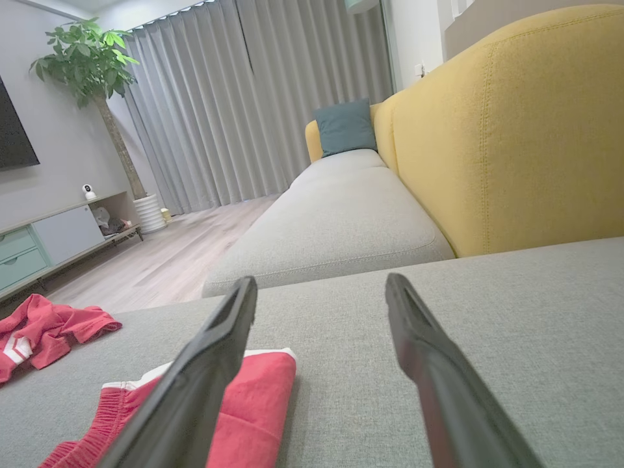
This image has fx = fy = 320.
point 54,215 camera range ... 2.3 meters
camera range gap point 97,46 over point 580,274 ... 2.6 meters
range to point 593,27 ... 0.4 meters
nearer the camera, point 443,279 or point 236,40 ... Point 443,279
